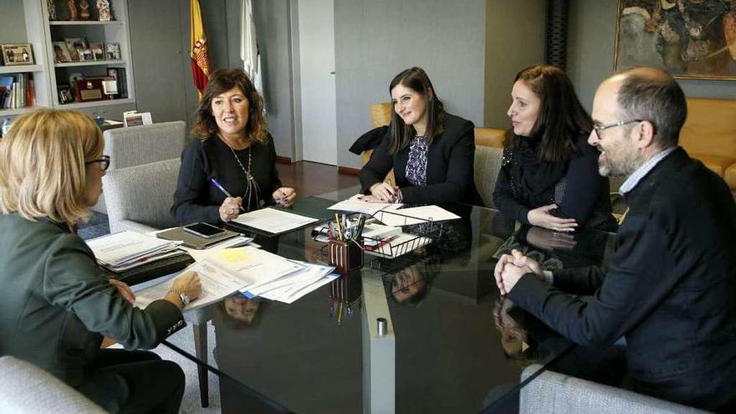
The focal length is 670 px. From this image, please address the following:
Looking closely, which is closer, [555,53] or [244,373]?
[244,373]

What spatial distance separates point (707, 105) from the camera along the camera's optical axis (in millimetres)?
5477

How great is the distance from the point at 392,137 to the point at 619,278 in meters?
1.82

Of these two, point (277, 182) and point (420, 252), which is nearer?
point (420, 252)

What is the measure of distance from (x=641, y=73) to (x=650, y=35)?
16.2ft

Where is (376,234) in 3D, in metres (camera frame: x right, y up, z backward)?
(0.03, -0.09, -2.24)

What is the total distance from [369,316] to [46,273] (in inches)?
29.0

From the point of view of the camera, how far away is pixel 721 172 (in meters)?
4.97

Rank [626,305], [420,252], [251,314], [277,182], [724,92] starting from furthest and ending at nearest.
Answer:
[724,92] > [277,182] > [420,252] > [251,314] > [626,305]

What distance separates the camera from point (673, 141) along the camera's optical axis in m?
1.46

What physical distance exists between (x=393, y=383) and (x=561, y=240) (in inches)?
43.2

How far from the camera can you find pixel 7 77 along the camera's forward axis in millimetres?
5957

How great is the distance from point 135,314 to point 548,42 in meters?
5.73

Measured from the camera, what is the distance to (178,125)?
4.44m

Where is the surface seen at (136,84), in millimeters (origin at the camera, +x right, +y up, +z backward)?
(-2368, 1250, -6812)

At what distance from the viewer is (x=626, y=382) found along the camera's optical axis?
162 cm

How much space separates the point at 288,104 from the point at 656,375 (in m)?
6.41

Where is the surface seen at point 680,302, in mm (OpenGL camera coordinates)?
(641, -196, -1366)

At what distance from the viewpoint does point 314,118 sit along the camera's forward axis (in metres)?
7.52

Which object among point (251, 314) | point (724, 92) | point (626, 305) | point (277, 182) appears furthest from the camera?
point (724, 92)

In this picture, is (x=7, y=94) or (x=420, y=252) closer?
(x=420, y=252)

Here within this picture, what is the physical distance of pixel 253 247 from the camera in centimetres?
216

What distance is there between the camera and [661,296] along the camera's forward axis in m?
1.36
